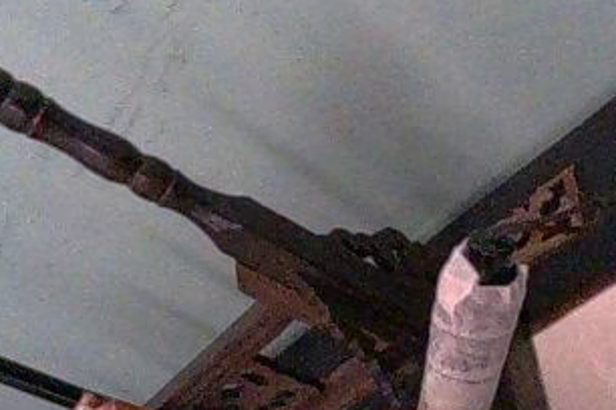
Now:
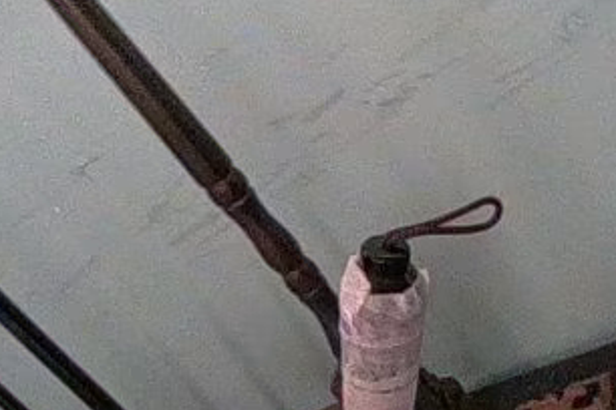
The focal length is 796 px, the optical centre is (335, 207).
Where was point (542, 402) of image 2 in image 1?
[511, 220]
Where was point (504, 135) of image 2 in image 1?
out of view
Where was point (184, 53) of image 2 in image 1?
out of view
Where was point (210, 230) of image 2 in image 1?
hidden
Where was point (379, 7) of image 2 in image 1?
out of view
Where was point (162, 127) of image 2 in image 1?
out of view
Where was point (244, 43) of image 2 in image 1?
out of view
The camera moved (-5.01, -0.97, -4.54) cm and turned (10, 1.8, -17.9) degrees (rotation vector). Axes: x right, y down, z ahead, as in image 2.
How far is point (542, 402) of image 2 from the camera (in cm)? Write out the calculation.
In image 1: (511, 220)
Lens distortion: small
Corrected for the turn = (511, 220) rotated by (-10, -1.8, 17.9) degrees = (455, 409)
Parallax in x = 455 - 542 = -87 px
Pixels from centre = 455 - 335 = 120 px
Depth = (focal length * move right - pixels from centre * move ahead) / parallax = (796 * (-5.01) - 120 * (-4.54)) / (-87) = (-3987.96 - (-544.8)) / (-87) = -3443.16 / (-87) = 39.6 cm
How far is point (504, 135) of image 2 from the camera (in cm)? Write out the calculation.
In image 1: out of view, so can't triangulate
Depth by eye: about 35.6 cm
